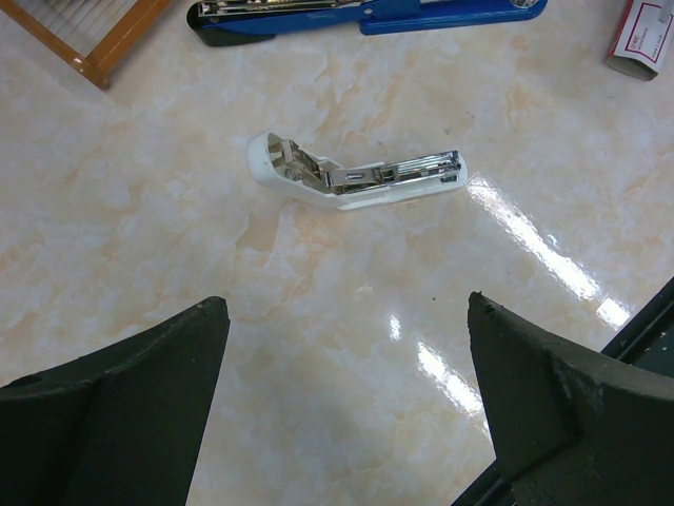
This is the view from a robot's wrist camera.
- What's the depth of the spot at column 357, row 217 in this frame (millimetres)? No need to be exact.
- ~322mm
- does the camera sit more than 170mm from the spot at column 601, row 106
- yes
- In terms of distance from the camera, does the spot at column 179, row 473 exceed the spot at column 448, row 323?
- no
- Relative to the camera, is the spot at column 57, row 57 nearer than the spot at column 504, row 368?
- no
